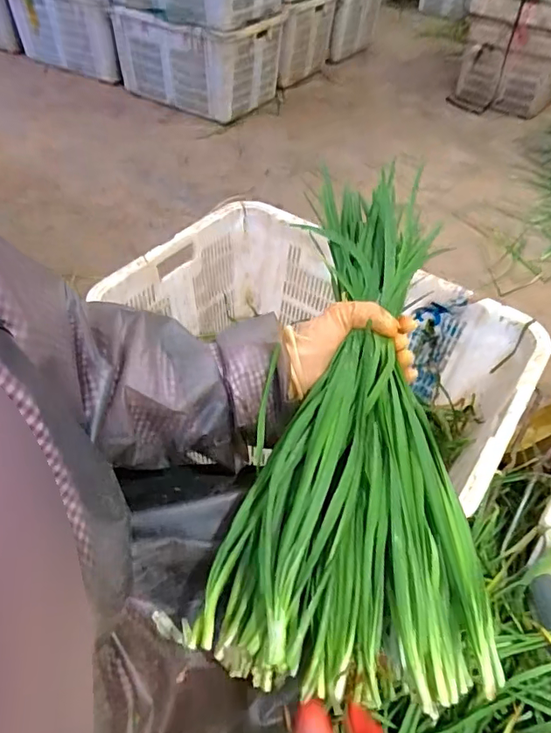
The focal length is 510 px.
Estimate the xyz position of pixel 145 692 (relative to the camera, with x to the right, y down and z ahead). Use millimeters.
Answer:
(-98, 246, 380)

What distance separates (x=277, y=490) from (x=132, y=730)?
213 mm

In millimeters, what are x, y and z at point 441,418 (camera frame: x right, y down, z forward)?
(347, 110, 1070)

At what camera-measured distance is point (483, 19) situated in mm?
2222

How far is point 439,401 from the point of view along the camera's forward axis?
3.586ft

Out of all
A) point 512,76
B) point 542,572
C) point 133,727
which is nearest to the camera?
point 133,727

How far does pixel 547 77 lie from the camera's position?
2292 mm

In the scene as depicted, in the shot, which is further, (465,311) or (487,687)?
(465,311)

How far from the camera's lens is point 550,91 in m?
2.331

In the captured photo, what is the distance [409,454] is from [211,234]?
72.3 centimetres

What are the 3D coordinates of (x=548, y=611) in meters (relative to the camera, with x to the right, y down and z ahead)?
(0.344, 0.308, 0.646)

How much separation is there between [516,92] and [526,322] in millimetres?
2003

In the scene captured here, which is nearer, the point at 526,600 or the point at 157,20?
the point at 526,600

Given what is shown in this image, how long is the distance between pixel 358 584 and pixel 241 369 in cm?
19.1

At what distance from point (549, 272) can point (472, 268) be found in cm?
27.1

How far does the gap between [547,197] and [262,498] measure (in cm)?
196.1

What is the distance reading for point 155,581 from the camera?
430mm

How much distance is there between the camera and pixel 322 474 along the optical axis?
394 millimetres

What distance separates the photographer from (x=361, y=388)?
435mm

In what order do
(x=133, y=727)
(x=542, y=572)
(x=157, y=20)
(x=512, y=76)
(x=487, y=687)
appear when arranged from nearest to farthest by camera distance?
(x=487, y=687) → (x=133, y=727) → (x=542, y=572) → (x=157, y=20) → (x=512, y=76)

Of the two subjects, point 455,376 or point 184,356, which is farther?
point 455,376

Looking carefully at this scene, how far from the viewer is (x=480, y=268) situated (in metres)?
1.569

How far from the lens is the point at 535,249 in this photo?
1693 mm
